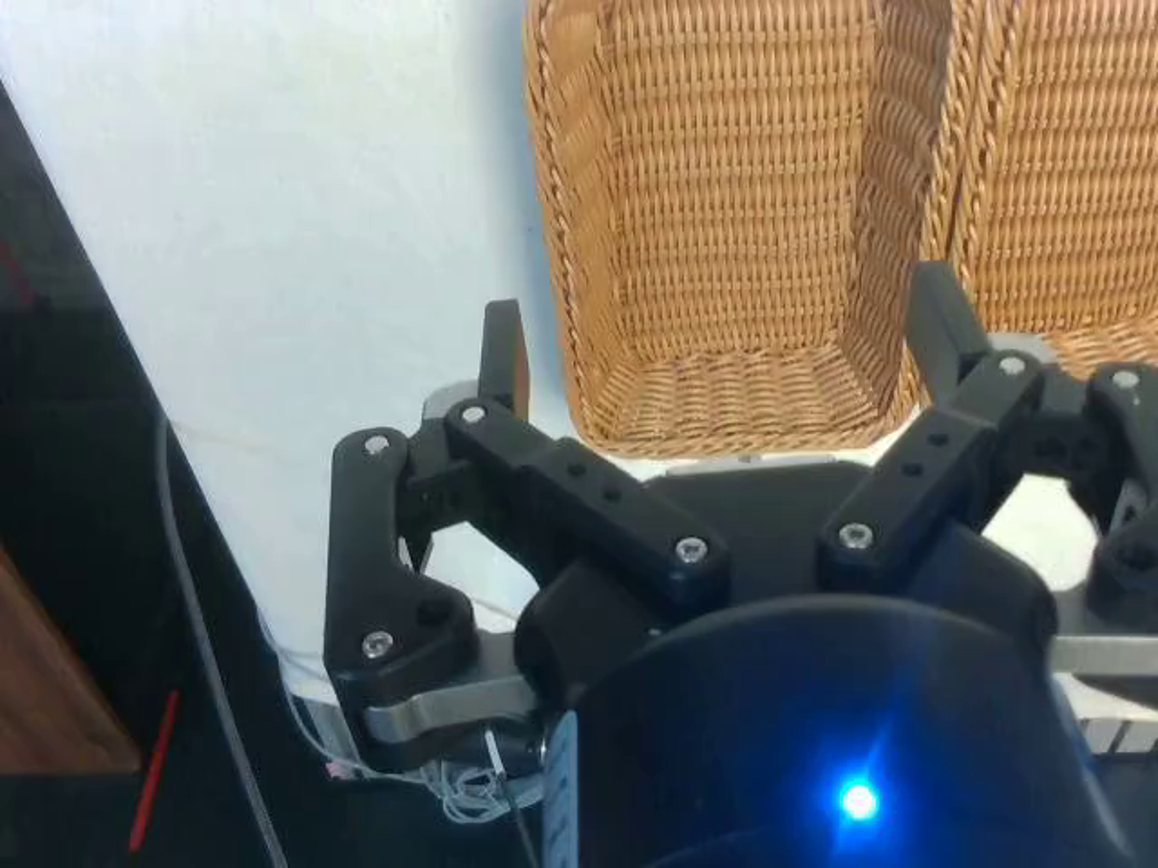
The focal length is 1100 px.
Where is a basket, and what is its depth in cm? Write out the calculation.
Location: (749, 158)
Edge pixels: (545, 228), (947, 228)
Apparent size = 947 − 545 = 402 px
Real size ≈ 19.7 cm
Distance from the camera = focal length × real size / apparent size = 1100 × 19.7 / 402 = 53.9 cm
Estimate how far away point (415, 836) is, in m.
1.110
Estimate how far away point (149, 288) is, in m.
0.650
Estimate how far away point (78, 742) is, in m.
1.095
